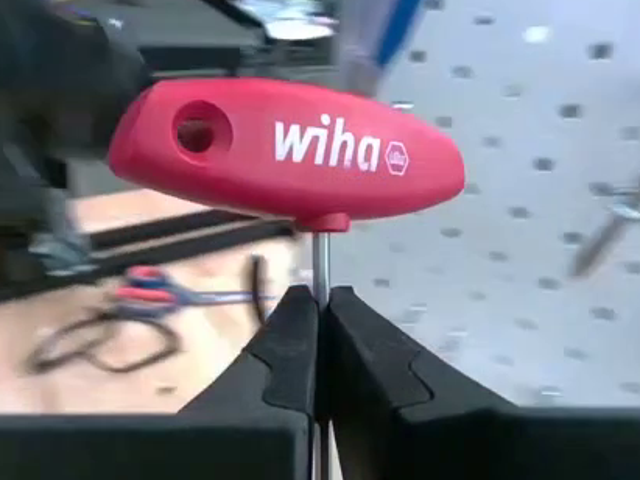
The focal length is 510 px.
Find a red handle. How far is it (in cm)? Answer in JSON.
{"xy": [301, 151], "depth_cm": 8.9}
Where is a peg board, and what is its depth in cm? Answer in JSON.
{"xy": [561, 19], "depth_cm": 20.9}
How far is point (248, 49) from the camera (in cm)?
95.4
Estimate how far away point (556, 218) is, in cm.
23.0
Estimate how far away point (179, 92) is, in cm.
8.3
